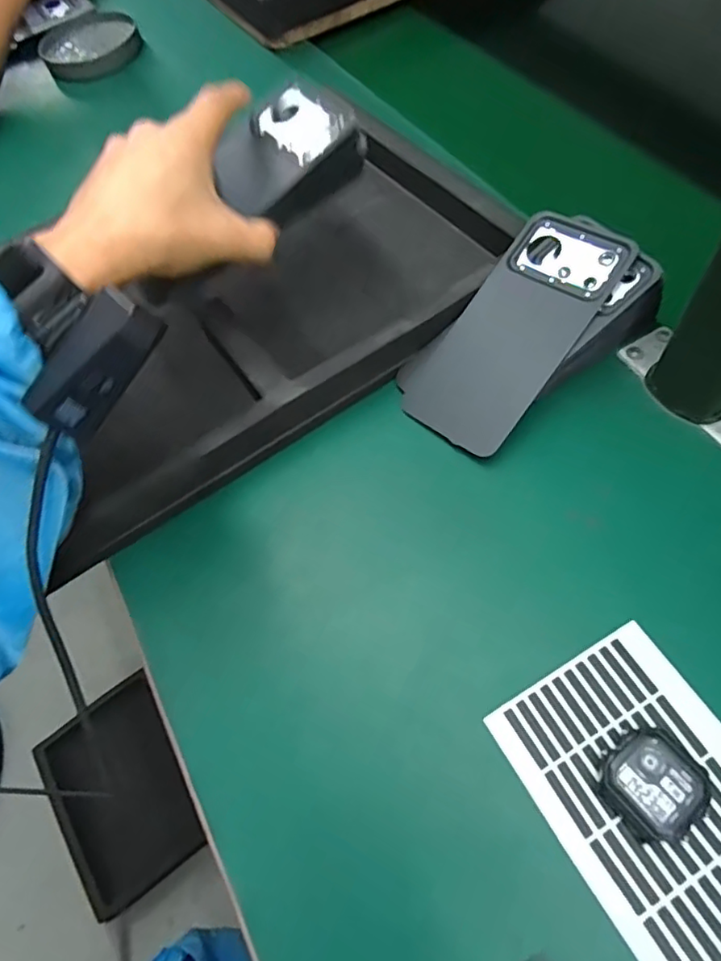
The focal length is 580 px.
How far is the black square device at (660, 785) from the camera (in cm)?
26.2
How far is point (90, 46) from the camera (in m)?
0.665
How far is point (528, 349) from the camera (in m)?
0.362
